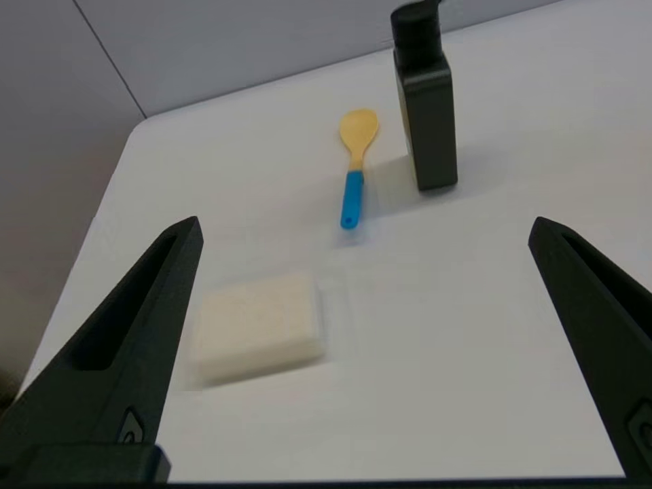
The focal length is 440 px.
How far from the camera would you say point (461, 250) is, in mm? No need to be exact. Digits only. 315
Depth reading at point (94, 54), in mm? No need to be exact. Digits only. 562
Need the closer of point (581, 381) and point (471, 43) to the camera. point (581, 381)
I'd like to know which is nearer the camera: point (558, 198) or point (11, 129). point (558, 198)
